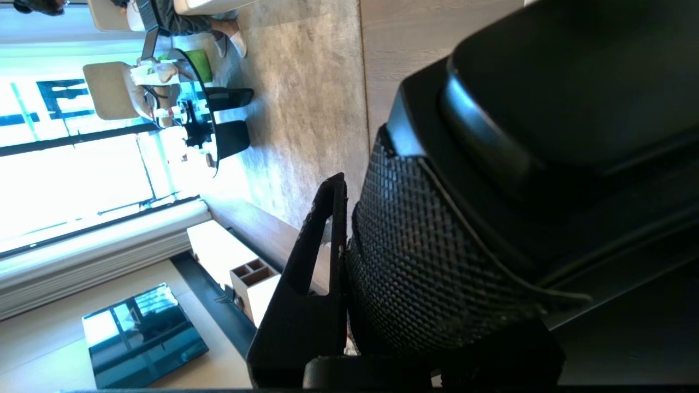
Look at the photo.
So which is further, point 264,196 or point 317,139? Tell me briefly. Point 264,196 is deeper.
Check which of point 155,117 and point 248,235 is farther from the camera. Tell me briefly. I think point 248,235.
distance from camera to point 55,313? Tell me briefly. Looks like 329 centimeters.
Estimate how far point 54,200 lies from point 113,170 in the physical scene. Tell me briefly. Close to 58 centimeters.
Depth estimate for point 113,170, please. Tell me briefly. Estimated at 372 centimeters.
Based on this photo, what's the distance between point 264,196 and point 248,235? Tell me briefly. Roughly 80 centimeters in a straight line.
